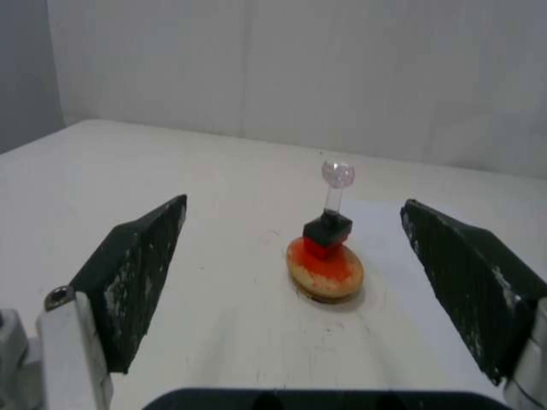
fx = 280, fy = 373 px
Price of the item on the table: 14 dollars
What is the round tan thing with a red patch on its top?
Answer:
It looks like a small round disc, a bit like a cookie or a wooden piece, with red coloring on top.
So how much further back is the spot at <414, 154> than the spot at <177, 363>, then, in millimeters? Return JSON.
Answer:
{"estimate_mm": 401}
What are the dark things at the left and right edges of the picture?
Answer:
They are the two black fingers of the gripper.
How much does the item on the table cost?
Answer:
The item on the table costs 14 dollars.
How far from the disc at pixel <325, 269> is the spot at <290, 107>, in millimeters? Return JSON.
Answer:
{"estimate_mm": 358}
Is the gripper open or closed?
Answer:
The gripper is open, with its fingers wide apart.
